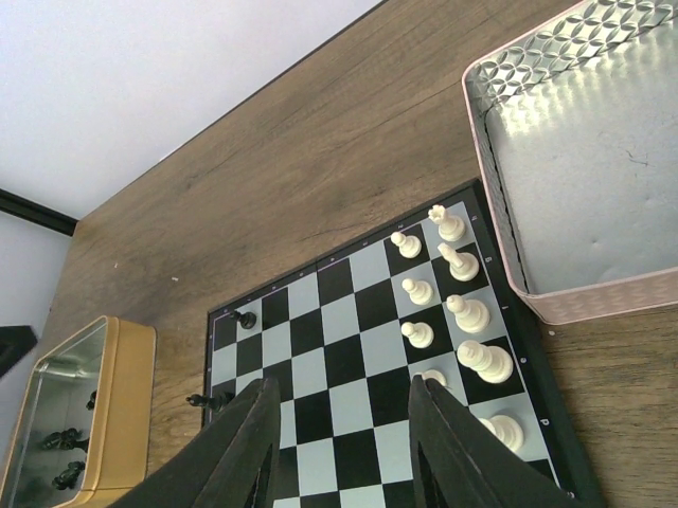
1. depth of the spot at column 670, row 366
The camera is 0.195 meters from the spot at column 670, row 366.
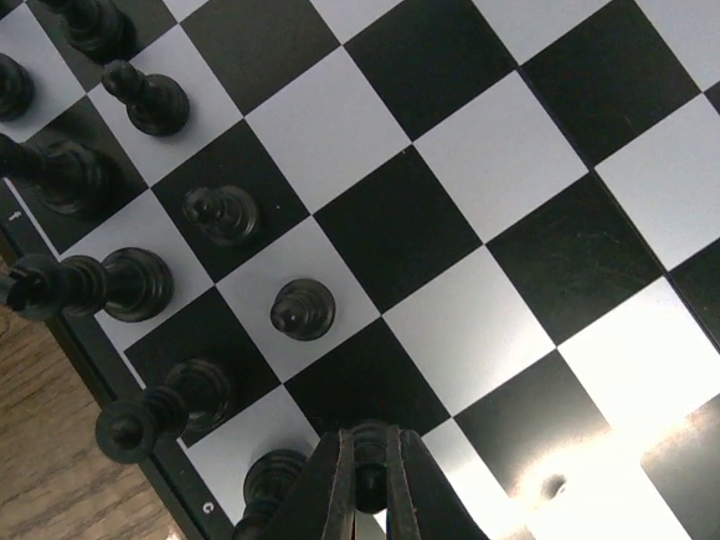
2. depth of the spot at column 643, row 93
The camera is 0.119 meters from the spot at column 643, row 93.
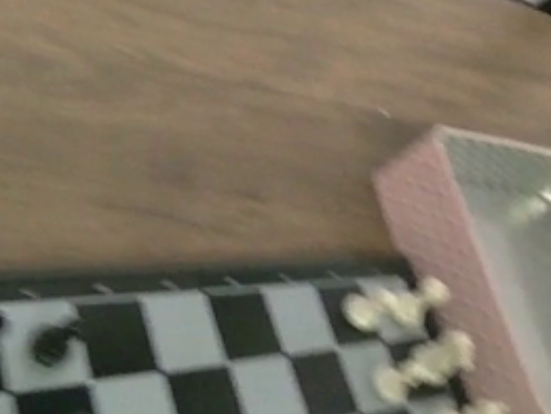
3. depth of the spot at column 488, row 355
The camera is 0.420 meters from the spot at column 488, row 355.
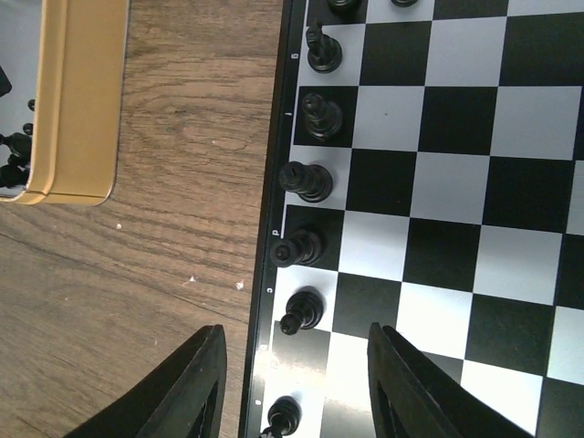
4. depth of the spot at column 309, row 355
The camera is 0.187 meters from the spot at column 309, row 355.
